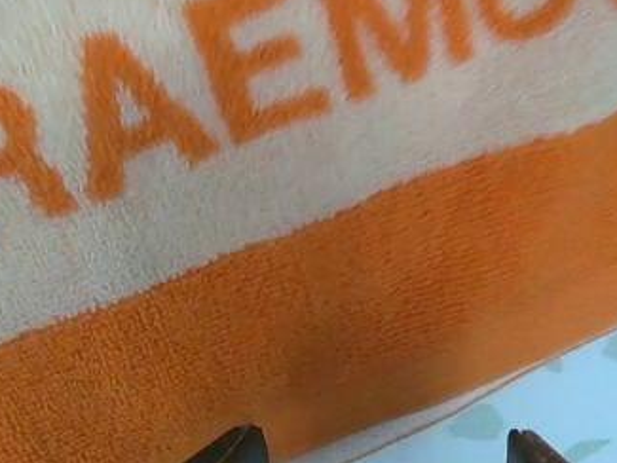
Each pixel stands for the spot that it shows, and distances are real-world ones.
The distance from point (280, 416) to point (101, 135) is 7.1 centimetres.
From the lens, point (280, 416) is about 17.1 centimetres away.
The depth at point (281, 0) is 14.7 centimetres.
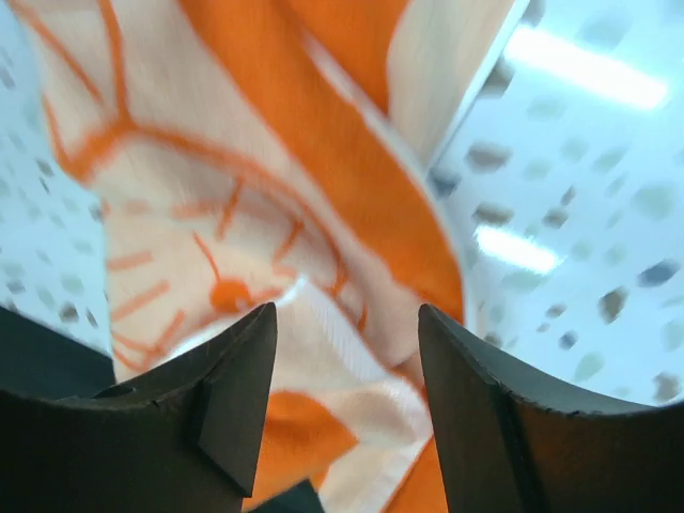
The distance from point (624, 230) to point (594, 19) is 9.9 centimetres.
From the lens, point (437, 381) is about 12.0 centimetres away.
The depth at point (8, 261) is 30.8 centimetres.
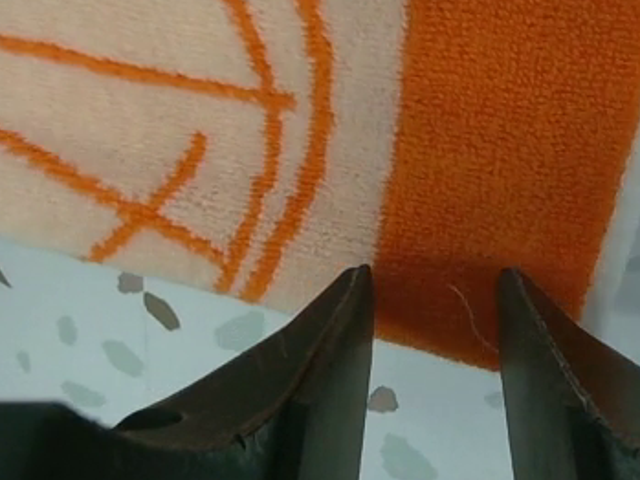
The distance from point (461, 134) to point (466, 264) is 3.2 centimetres.
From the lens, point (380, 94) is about 15.0 centimetres away.
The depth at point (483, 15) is 13.5 centimetres.
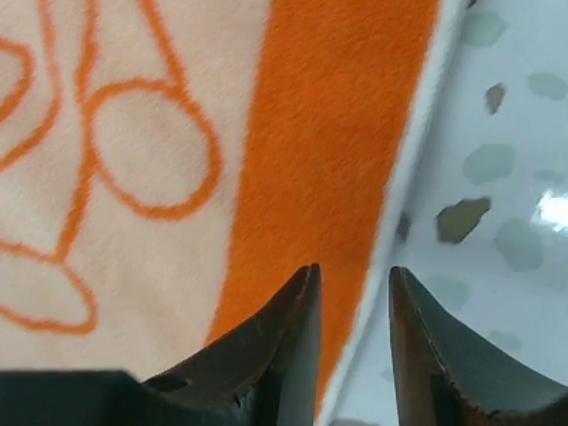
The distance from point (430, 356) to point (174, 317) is 14.4 centimetres.
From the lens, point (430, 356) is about 8.4 centimetres away.
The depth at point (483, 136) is 15.8 centimetres.
